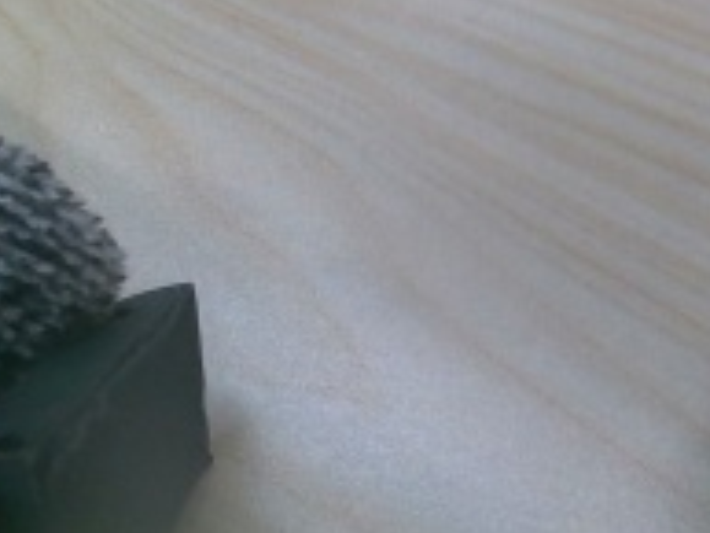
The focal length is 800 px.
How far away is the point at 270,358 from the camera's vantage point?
0.110 metres

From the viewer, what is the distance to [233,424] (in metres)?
0.106

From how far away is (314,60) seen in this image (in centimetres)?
13.7

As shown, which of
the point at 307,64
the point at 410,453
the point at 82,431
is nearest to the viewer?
the point at 82,431

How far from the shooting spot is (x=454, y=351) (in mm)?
108

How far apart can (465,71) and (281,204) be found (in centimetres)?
3.9

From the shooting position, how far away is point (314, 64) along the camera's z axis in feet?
0.449

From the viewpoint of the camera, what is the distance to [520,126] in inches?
4.99

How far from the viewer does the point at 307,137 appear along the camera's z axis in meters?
0.129

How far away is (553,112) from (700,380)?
1.94 inches

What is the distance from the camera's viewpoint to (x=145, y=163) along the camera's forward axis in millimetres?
129

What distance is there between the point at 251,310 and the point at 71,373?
0.153 feet

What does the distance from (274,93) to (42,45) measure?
43mm

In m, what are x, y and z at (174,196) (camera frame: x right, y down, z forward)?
(-0.027, -0.011, 0.125)

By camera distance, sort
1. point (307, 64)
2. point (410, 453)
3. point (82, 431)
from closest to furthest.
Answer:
1. point (82, 431)
2. point (410, 453)
3. point (307, 64)

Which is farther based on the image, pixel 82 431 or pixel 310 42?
pixel 310 42

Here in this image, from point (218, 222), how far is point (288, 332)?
0.072ft

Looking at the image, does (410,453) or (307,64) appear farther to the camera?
(307,64)

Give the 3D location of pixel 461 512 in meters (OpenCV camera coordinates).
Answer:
(0.013, 0.031, 0.098)

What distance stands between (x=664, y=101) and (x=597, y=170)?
0.74 inches

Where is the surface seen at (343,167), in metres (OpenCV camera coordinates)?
(-0.001, -0.015, 0.125)

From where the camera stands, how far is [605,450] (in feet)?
0.326
